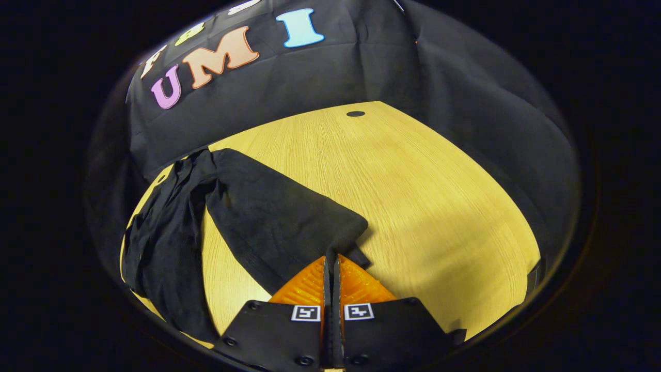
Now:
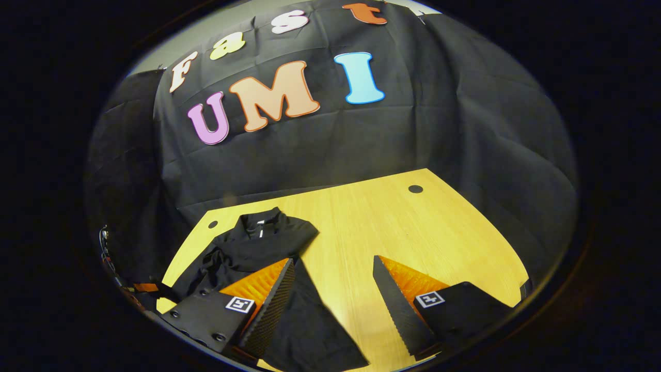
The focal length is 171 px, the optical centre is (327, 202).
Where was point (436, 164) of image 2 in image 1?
[392, 97]
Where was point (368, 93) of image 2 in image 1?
[307, 37]
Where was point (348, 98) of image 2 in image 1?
[286, 43]
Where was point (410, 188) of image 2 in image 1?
[350, 114]
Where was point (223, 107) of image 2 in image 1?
[177, 75]
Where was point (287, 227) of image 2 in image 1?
[205, 160]
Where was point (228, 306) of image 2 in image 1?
on the gripper
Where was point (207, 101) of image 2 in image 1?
[166, 75]
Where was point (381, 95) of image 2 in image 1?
[320, 37]
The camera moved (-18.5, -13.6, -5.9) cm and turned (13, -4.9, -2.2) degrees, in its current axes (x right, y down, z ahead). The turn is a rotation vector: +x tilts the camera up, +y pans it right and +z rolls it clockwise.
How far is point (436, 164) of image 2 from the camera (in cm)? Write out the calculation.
In image 1: (392, 97)
Lens distortion: too large to triangulate
Depth by eye ~ 69.1 cm
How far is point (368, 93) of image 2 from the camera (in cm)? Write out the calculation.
In image 1: (307, 37)
Lens distortion: too large to triangulate
Depth by eye ~ 55.3 cm
